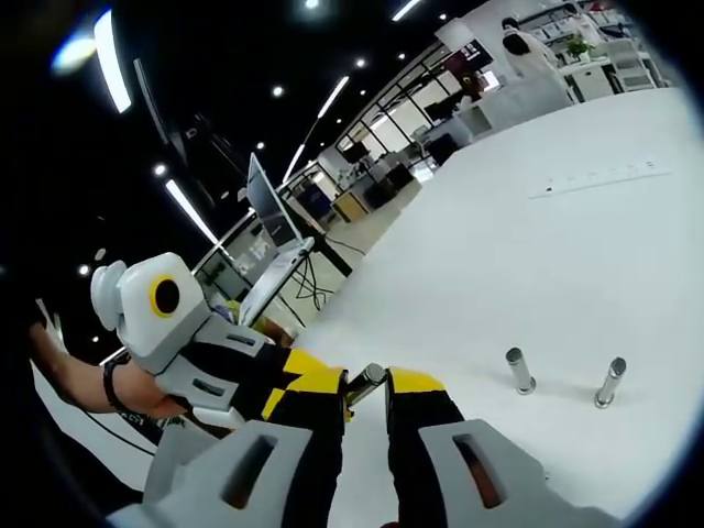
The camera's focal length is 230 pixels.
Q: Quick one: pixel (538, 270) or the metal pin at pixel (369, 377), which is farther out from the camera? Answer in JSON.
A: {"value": "pixel (538, 270)"}
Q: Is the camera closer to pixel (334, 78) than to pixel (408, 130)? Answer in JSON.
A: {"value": true}
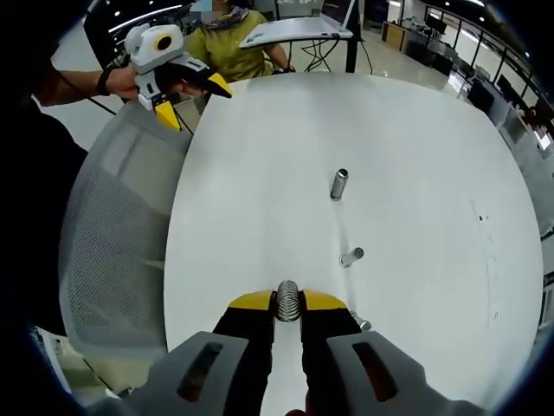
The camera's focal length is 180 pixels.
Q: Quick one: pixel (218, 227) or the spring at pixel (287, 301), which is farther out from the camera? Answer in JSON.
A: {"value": "pixel (218, 227)"}
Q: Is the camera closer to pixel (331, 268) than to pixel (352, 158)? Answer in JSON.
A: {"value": true}
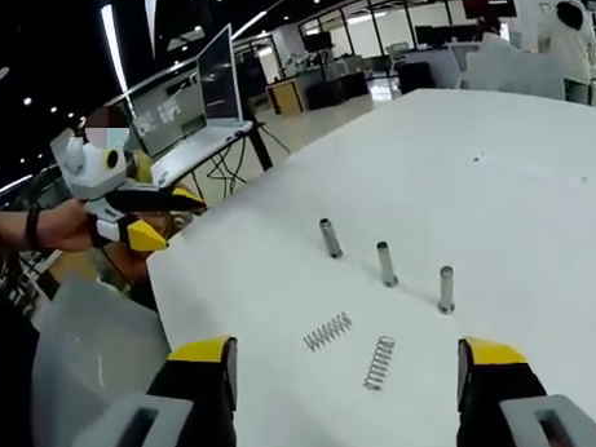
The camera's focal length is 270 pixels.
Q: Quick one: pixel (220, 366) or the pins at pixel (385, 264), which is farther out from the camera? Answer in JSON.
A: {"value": "pins at pixel (385, 264)"}
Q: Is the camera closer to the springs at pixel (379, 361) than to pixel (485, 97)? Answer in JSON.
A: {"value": true}
